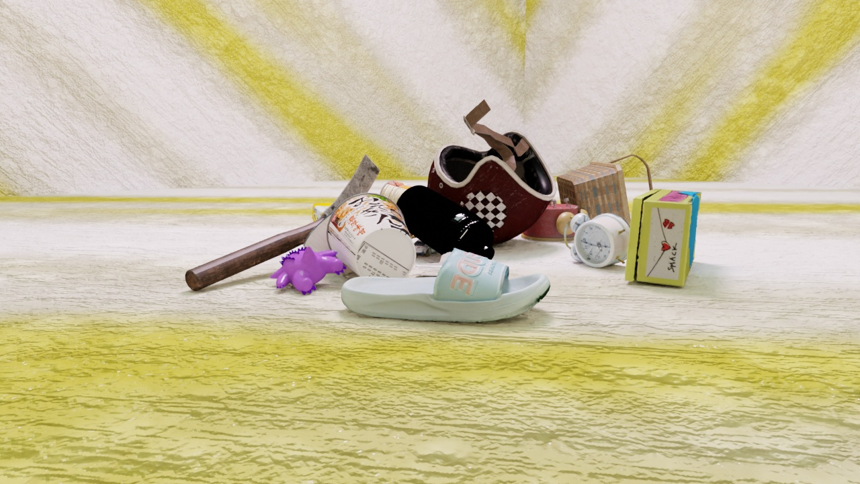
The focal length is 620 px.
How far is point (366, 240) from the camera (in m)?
0.830
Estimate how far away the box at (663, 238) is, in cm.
92.1
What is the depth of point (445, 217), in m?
0.982
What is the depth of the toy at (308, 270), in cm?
85.7
